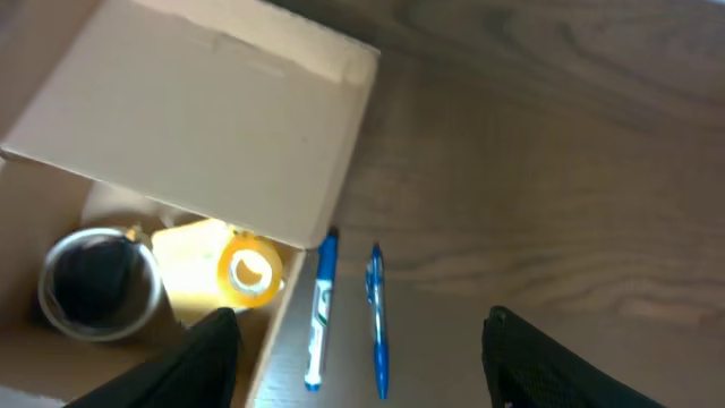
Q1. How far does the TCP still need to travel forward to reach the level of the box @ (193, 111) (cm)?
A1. Looks like 17.7 centimetres.

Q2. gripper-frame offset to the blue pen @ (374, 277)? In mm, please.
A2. You'd move 13 millimetres right, 134 millimetres down and 211 millimetres forward.

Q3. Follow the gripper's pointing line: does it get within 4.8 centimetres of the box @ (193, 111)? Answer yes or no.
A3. No

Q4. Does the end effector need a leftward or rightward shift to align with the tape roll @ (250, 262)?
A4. It's left for the tape roll @ (250, 262).

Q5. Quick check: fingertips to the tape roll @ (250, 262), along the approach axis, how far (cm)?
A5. About 17.7 centimetres along the axis.

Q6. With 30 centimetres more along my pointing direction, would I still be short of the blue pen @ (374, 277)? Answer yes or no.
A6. No

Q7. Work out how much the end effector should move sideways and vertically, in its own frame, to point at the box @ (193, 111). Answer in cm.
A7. The alignment correction needed for the box @ (193, 111) in the gripper frame is 11.3 centimetres left and 2.4 centimetres up.

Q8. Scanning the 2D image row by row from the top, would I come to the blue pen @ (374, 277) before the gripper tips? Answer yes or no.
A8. Yes.

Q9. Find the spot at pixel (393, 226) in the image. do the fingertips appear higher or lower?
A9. The fingertips are lower in the image.

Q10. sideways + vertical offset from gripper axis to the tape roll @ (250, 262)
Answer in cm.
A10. Move 8.9 centimetres left and 9.6 centimetres down.

